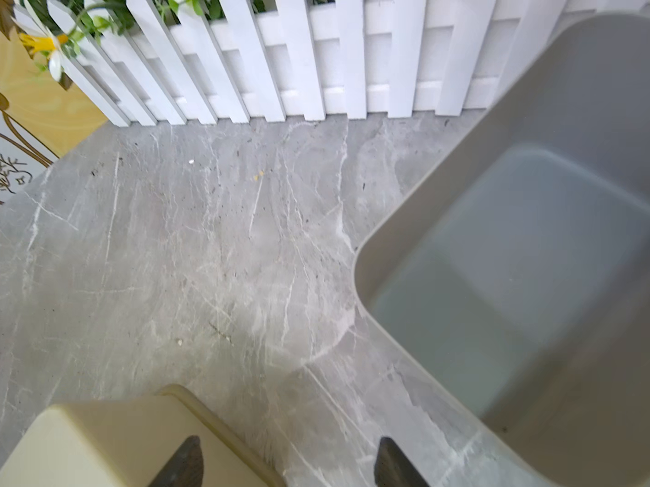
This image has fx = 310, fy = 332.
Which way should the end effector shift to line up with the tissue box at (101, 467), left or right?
left
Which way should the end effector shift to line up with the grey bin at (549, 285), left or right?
right
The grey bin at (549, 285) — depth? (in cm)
20.0 cm
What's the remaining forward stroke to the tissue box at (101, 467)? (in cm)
2.4 cm
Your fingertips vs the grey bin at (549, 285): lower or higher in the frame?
lower
